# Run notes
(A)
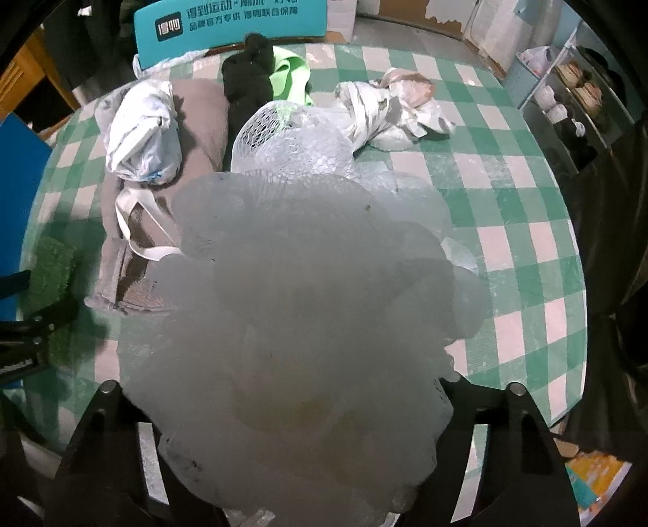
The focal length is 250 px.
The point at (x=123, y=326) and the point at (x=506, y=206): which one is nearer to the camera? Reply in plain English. In the comparison between the point at (x=123, y=326) and the point at (x=506, y=206), the closer to the camera is the point at (x=123, y=326).
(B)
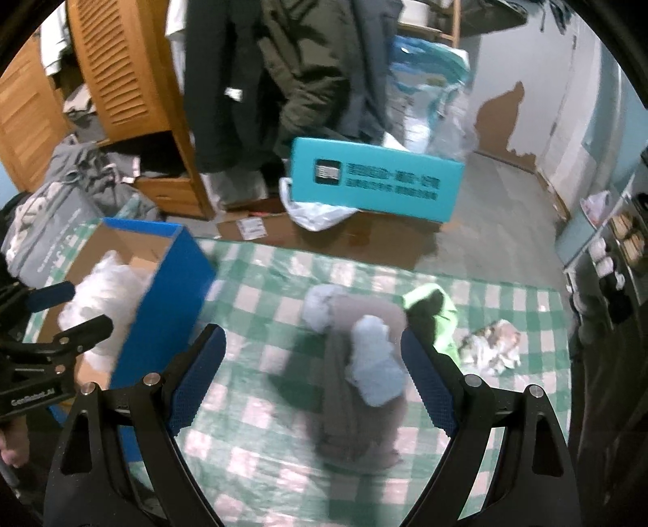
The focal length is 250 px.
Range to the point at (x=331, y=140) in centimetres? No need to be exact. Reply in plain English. From the lens, the point at (x=331, y=140) is about 43 cm away.
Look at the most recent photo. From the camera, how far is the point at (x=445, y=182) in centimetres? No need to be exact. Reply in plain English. The camera is separated from the point at (x=445, y=182) by 43 cm.
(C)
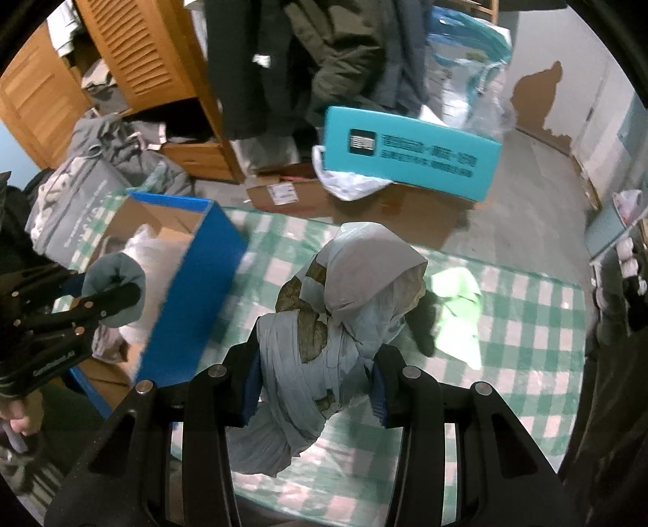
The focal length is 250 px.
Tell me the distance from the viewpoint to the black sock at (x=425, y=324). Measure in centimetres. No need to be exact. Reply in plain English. The range from the camera to the black sock at (x=425, y=324) is 27 cm.
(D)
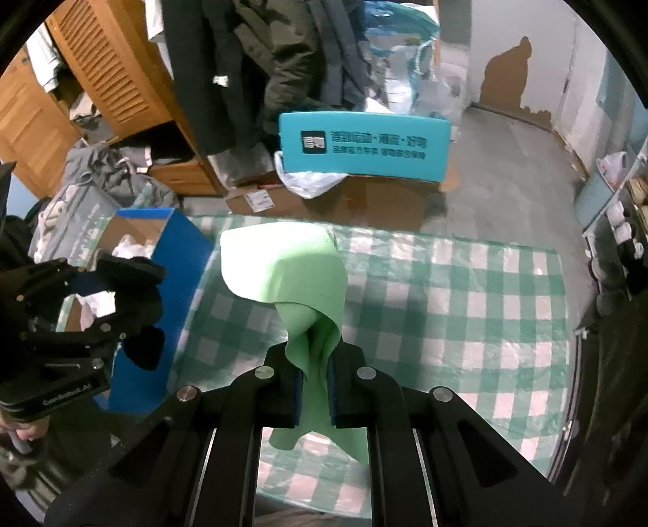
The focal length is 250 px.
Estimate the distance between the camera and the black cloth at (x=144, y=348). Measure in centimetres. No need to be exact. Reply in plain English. The black cloth at (x=144, y=348) appears at a camera distance of 15 cm.
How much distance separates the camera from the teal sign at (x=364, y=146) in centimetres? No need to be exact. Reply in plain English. The camera is separated from the teal sign at (x=364, y=146) by 44 cm.
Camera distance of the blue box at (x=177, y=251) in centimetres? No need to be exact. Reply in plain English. The blue box at (x=177, y=251) is at a depth of 32 cm.
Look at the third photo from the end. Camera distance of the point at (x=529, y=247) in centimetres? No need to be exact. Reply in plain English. The estimated depth of the point at (x=529, y=247) from the camera is 81 cm.
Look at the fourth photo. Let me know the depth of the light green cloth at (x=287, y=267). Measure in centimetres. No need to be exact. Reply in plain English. The light green cloth at (x=287, y=267) has a depth from the camera of 10 cm.
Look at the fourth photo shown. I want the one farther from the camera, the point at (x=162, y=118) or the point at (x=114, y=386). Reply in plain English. Of the point at (x=162, y=118) and the point at (x=114, y=386), the more remote from the camera is the point at (x=162, y=118).
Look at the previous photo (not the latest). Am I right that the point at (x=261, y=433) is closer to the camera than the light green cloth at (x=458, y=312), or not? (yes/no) yes
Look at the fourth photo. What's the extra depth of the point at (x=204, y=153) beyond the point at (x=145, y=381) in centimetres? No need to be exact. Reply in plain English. The camera's distance to the point at (x=204, y=153) is greater than its distance to the point at (x=145, y=381) by 32 cm.
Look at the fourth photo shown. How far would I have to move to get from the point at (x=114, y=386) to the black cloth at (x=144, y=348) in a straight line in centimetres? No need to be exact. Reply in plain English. In the real scene, the point at (x=114, y=386) and the black cloth at (x=144, y=348) are separated by 17 cm, point to point.
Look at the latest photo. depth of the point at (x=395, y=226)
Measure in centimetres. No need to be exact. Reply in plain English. The camera depth at the point at (x=395, y=226) is 69 cm.
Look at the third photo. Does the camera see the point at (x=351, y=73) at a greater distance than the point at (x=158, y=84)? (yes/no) no
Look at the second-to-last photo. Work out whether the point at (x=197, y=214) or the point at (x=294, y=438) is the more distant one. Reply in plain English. Of the point at (x=197, y=214) and the point at (x=294, y=438), the one with the larger depth is the point at (x=197, y=214).
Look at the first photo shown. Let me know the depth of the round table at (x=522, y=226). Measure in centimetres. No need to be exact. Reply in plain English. The round table at (x=522, y=226) has a depth from the camera of 16 cm.
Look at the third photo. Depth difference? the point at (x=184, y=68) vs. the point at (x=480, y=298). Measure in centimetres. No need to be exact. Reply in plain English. The distance from the camera to the point at (x=184, y=68) exceeds that to the point at (x=480, y=298) by 21 cm.
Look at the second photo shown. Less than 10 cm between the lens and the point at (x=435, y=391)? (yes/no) yes
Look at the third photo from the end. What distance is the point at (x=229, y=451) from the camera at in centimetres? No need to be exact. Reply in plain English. The range from the camera to the point at (x=229, y=451) is 22 cm.
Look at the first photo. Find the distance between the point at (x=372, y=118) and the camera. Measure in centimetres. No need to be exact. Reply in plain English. Along the camera's viewing axis, the point at (x=372, y=118) is 15 cm out.
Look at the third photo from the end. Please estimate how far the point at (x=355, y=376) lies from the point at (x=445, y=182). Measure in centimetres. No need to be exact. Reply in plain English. The 3D distance between the point at (x=355, y=376) and the point at (x=445, y=182) comes to 40 cm.
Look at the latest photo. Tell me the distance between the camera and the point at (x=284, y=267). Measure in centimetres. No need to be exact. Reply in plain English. The point at (x=284, y=267) appears at a camera distance of 10 cm.
